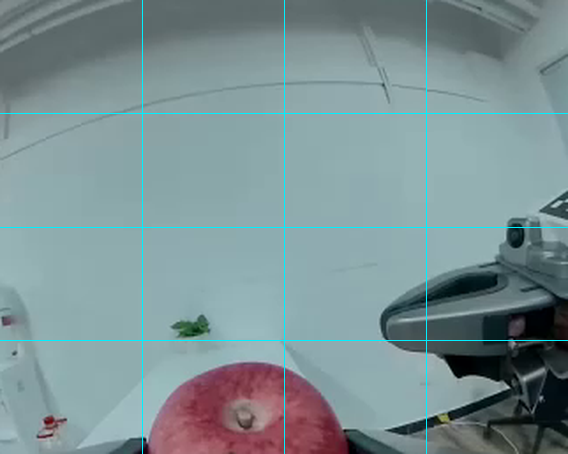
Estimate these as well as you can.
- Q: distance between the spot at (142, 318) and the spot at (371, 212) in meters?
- 1.36 metres.
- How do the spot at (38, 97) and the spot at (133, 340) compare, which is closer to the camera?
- The spot at (133, 340).
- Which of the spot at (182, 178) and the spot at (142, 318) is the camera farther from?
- The spot at (182, 178).
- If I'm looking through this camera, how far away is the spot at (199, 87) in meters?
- 1.49 metres.
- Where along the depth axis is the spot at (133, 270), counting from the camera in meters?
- 1.22 metres.
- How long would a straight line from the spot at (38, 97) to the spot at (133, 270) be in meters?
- 1.38 metres.
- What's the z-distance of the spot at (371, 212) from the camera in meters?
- 1.51 metres.
